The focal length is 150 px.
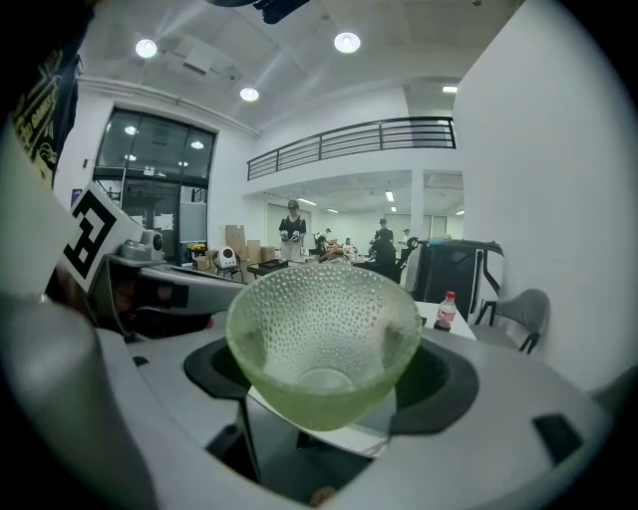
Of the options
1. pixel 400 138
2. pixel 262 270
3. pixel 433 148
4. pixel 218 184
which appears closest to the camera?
pixel 262 270

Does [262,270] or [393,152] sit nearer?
[262,270]

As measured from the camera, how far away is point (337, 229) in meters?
7.581

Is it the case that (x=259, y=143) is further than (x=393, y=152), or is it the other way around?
(x=259, y=143)

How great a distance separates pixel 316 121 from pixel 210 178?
12.365 ft

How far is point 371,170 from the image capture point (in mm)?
2744

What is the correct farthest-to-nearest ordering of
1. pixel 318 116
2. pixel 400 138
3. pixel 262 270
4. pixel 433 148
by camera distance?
pixel 318 116
pixel 400 138
pixel 433 148
pixel 262 270

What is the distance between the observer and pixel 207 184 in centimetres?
416.0

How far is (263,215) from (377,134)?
504.5 centimetres

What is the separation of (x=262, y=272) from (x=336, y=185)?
10.585ft

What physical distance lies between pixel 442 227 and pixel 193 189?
973.2 centimetres

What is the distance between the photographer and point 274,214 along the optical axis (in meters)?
6.614

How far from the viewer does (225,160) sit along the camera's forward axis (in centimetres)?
421.0

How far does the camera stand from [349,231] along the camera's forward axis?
727.6cm

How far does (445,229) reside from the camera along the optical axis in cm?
555.3

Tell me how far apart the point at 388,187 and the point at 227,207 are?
516.1 cm

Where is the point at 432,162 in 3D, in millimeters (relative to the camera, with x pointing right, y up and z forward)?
(1984, 1615, 2129)

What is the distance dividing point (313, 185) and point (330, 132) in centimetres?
147.0

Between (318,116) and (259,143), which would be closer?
(318,116)

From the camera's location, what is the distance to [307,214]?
23.818 feet

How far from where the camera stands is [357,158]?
287.3cm

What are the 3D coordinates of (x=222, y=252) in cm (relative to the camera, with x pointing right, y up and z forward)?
(-182.4, -0.8, 247.6)

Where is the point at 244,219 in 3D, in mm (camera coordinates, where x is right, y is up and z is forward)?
(-2949, 1239, 5309)
